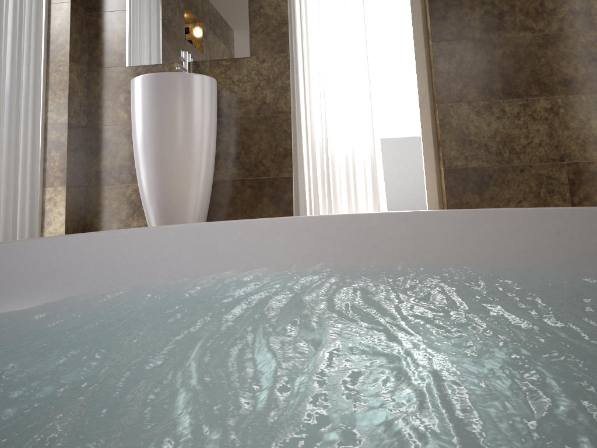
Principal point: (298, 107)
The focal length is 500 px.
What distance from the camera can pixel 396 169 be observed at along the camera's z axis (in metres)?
5.30

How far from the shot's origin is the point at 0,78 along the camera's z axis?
7.38 feet

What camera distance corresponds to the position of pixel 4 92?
2284 millimetres

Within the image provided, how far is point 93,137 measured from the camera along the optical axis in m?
3.02

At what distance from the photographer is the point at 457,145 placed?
9.06 feet

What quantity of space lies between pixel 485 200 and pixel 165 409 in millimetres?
2475

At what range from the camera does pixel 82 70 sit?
303cm

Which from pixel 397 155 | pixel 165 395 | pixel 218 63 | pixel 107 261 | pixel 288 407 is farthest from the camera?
pixel 397 155

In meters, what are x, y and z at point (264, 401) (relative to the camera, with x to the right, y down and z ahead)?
(-0.03, 0.29, 0.50)

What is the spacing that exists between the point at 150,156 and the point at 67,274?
1471 millimetres

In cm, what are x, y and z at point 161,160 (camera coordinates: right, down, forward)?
(-68, 26, 251)

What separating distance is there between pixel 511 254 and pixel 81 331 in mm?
998

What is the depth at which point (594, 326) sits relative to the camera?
71 centimetres

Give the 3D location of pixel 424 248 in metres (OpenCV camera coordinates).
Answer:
(0.34, 0.38, 1.36)

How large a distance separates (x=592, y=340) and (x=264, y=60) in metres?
2.46

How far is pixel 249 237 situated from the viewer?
54.0 inches

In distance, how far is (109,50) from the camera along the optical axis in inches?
122

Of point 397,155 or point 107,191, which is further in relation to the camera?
point 397,155

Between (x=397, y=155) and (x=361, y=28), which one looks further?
(x=397, y=155)

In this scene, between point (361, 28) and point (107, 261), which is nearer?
point (107, 261)

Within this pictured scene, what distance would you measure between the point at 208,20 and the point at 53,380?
2610mm

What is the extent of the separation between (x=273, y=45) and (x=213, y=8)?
0.44 meters

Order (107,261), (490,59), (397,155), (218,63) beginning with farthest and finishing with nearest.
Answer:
(397,155) > (218,63) > (490,59) > (107,261)
